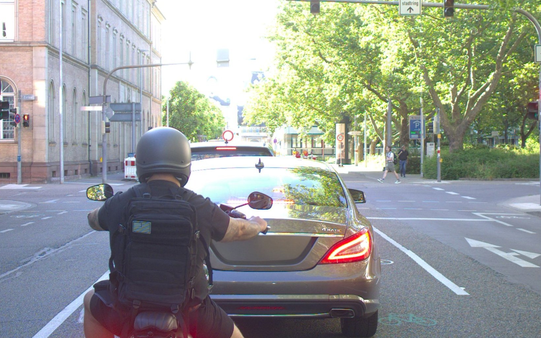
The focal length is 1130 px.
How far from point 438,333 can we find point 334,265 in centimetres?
181

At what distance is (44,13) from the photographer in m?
48.2

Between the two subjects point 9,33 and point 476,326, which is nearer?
point 476,326

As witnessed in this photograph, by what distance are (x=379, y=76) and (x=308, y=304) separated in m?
62.6

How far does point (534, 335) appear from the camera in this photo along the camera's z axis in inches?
366

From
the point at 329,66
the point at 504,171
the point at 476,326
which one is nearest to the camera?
the point at 476,326

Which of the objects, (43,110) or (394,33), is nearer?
(43,110)

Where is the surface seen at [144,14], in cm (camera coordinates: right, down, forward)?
(-893, -1083, 7961)

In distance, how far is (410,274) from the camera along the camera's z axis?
13749 millimetres

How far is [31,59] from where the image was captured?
158ft

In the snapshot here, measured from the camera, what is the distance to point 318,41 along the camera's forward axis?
7464 cm

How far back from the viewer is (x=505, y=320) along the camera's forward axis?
10170mm

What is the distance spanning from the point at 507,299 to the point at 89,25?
48.1m

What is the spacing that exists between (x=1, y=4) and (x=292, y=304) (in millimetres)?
43040

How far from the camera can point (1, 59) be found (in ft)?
159

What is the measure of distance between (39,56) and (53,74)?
0.98m

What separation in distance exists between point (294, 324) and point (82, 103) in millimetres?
48140

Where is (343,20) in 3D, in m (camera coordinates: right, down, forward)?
(4.56, -9.22, 70.18)

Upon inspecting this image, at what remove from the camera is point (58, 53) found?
4924 cm

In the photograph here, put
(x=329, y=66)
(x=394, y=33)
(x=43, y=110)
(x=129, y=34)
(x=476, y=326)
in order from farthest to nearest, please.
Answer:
1. (x=329, y=66)
2. (x=129, y=34)
3. (x=394, y=33)
4. (x=43, y=110)
5. (x=476, y=326)

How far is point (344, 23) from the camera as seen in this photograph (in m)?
70.1

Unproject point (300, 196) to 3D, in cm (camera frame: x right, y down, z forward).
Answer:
(24, 21, 884)

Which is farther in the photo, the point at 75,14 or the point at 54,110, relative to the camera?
the point at 75,14
